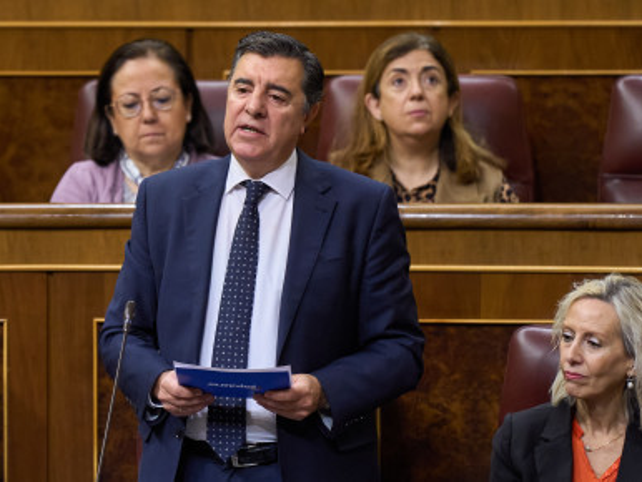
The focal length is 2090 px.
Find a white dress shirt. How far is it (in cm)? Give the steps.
Location: (265, 283)
Edge pixels: (248, 439), (295, 150)
Span in the image = √((295 − 248)² + (439 − 150)²) = 293 px
Real span ≈ 49.4 cm
Depth = focal length × real span / span in the image = 2090 × 49.4 / 293 = 352.4 cm
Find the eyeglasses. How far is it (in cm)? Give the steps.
Location: (135, 102)
Edge pixels: (115, 108), (175, 95)
Span in the image = √((175 − 115)² + (108 − 95)²) = 61 px
Real span ≈ 14.2 cm
Depth = focal length × real span / span in the image = 2090 × 14.2 / 61 = 486.5 cm
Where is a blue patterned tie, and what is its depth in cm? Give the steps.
Location: (235, 323)
Edge pixels: (222, 456), (251, 183)
Span in the image = √((251 − 222)² + (456 − 183)²) = 275 px
Real span ≈ 45.6 cm
Depth = focal length × real span / span in the image = 2090 × 45.6 / 275 = 346.6 cm
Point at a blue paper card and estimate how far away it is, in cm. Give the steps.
Location: (233, 379)
Edge pixels: (178, 378), (291, 381)
Span in the image = √((291 − 178)² + (381 − 378)²) = 113 px
Real span ≈ 17.9 cm
Depth = focal length × real span / span in the image = 2090 × 17.9 / 113 = 331.1 cm
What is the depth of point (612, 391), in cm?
383.9
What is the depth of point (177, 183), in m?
3.57
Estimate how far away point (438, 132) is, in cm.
491.5
